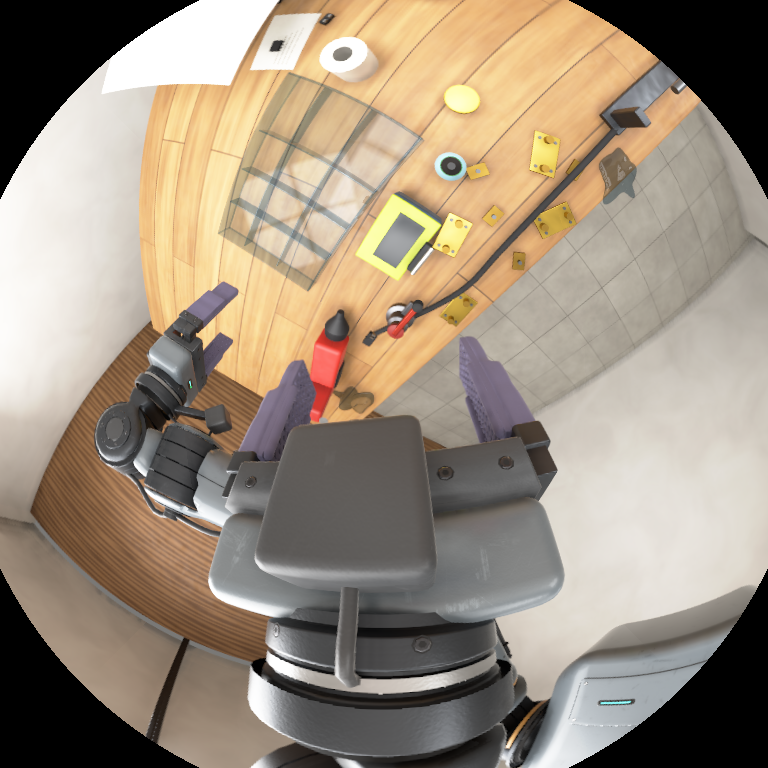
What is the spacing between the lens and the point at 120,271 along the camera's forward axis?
3.156 feet

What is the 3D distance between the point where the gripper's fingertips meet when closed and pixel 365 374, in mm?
777

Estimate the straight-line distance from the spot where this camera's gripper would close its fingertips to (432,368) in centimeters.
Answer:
174.7

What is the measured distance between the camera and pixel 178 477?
0.533 feet

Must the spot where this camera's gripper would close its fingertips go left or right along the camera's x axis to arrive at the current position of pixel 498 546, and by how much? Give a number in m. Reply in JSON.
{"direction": "right", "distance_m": 0.027}

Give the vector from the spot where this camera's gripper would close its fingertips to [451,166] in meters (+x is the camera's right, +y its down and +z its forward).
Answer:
(0.099, -0.306, 0.113)

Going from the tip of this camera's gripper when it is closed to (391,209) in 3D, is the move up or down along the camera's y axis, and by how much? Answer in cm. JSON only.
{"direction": "up", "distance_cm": 34.7}

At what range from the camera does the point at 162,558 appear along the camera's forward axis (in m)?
0.927

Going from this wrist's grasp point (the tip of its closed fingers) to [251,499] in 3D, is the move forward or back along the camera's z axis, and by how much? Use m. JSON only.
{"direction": "back", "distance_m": 0.092}

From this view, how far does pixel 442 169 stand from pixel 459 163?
0.029 metres

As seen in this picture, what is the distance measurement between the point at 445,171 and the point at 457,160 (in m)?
0.027

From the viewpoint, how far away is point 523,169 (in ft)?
1.130

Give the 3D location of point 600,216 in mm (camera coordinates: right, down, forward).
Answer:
(1106, -856, 772)

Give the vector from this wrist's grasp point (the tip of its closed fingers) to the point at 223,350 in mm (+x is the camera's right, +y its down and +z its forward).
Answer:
(-242, -40, 176)

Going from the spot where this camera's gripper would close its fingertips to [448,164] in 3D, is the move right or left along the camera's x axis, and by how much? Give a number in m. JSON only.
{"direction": "right", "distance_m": 0.095}

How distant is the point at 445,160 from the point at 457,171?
2.5 centimetres

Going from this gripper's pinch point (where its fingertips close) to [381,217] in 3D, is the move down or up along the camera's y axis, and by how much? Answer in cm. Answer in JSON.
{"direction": "up", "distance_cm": 33.8}

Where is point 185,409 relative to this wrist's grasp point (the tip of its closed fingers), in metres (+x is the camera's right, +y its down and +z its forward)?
(-0.211, 0.038, 0.058)

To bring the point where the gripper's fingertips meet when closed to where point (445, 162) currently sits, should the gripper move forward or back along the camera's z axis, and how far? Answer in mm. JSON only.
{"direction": "forward", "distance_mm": 117}

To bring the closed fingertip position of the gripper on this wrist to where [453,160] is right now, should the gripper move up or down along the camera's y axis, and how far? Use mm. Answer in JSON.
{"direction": "up", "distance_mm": 321}
